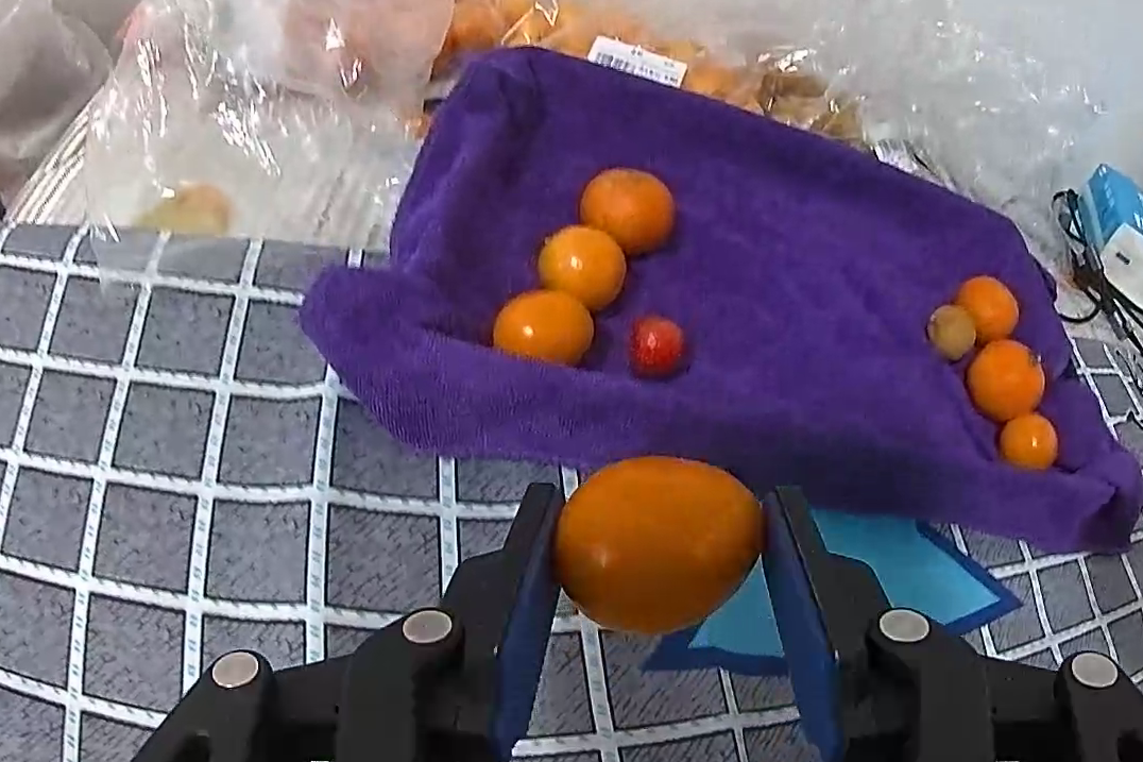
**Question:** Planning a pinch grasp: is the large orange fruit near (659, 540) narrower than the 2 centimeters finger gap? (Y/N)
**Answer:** N

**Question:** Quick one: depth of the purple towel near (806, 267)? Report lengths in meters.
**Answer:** 0.330 meters

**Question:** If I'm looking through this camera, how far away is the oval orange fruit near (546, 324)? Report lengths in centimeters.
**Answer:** 21.9 centimeters

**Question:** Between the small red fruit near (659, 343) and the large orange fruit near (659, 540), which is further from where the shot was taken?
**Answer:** The small red fruit

